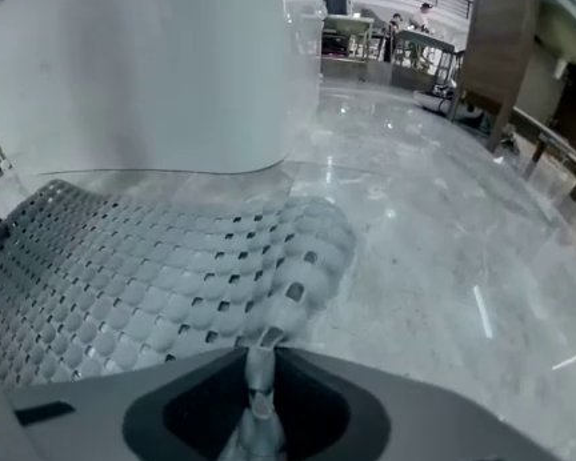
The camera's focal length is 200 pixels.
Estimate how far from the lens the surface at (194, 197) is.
Roughly 27.0 cm from the viewpoint.
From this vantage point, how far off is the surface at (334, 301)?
I'd estimate 17.0 cm.
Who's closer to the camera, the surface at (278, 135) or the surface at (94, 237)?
Pretty sure it's the surface at (94, 237).
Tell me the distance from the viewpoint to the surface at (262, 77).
Somewhere near 23.9 cm.
